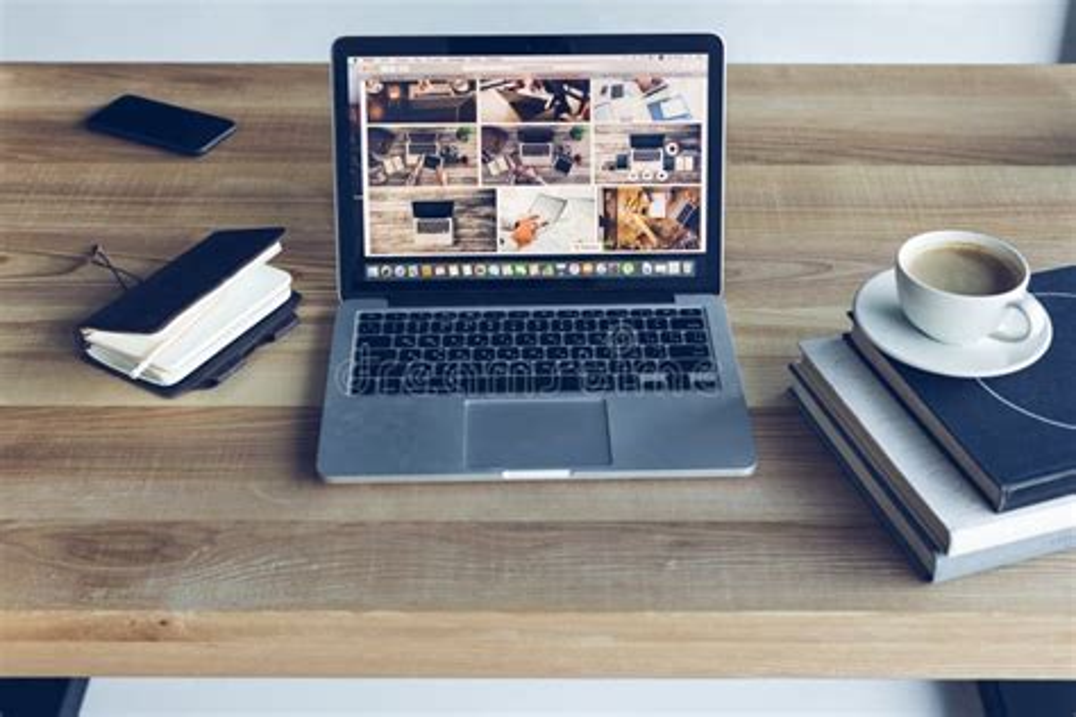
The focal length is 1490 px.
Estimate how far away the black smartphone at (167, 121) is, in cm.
164.7
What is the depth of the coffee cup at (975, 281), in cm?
118.1
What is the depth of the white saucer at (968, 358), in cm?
116.5
